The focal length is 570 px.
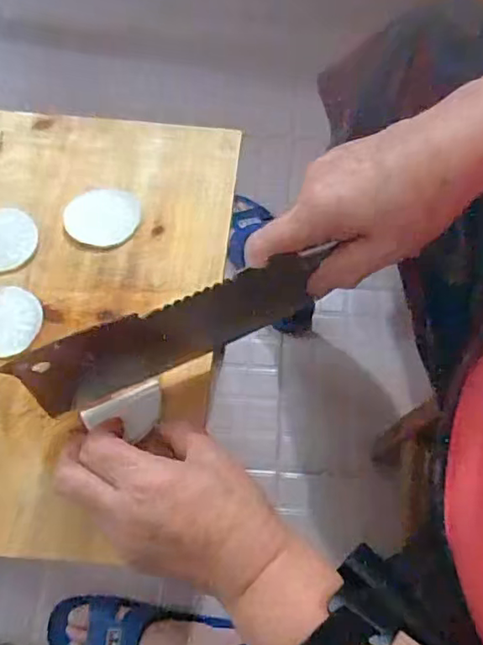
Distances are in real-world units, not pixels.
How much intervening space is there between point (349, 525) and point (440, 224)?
0.574 metres

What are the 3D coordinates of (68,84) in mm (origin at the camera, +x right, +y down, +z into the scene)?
(-352, -484, 1199)

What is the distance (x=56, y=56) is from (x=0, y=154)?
81.0cm

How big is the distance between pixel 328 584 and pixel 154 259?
0.865 ft

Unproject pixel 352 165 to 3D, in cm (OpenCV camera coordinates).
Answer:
(5.8, -8.2, 30.2)

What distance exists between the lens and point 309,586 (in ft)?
0.982

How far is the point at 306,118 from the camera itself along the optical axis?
3.918 feet

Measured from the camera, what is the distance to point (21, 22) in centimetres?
128.1

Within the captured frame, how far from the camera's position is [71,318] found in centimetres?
42.5

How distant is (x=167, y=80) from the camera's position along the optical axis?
1.206 m

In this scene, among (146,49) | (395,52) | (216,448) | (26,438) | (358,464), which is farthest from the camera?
(146,49)

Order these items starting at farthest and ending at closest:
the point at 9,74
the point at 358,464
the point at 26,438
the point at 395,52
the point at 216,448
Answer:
1. the point at 9,74
2. the point at 358,464
3. the point at 395,52
4. the point at 26,438
5. the point at 216,448

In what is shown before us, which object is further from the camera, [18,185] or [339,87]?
[339,87]

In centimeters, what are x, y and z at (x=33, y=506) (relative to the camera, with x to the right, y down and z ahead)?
(-13.3, 11.8, 36.6)

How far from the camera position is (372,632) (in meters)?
0.284

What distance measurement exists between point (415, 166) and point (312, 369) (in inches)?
23.19

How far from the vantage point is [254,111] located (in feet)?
3.931

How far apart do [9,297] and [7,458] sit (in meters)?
0.119

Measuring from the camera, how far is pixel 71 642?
2.239 feet

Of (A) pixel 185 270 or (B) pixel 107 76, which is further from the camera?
(B) pixel 107 76

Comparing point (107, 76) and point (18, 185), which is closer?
point (18, 185)

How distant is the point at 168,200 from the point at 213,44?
3.605 ft

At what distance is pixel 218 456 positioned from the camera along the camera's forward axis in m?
0.344
